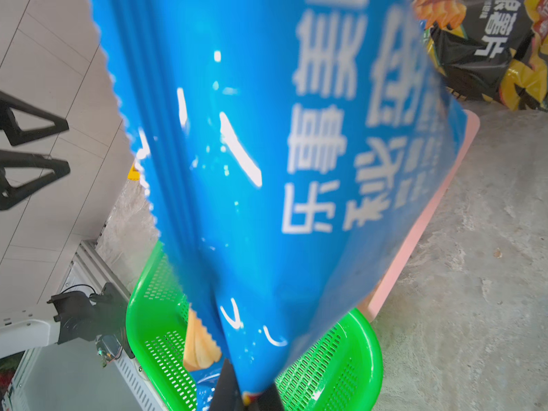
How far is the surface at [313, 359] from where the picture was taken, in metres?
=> Roughly 0.343 metres.
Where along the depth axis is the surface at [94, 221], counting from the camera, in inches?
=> Roughly 26.7 inches.
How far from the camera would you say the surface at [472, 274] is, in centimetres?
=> Roughly 31.9 centimetres.
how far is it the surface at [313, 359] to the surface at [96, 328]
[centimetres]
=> Roughly 45.9 centimetres.
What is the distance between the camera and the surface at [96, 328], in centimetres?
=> Roughly 44.4 centimetres.
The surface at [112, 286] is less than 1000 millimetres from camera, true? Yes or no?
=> Yes.
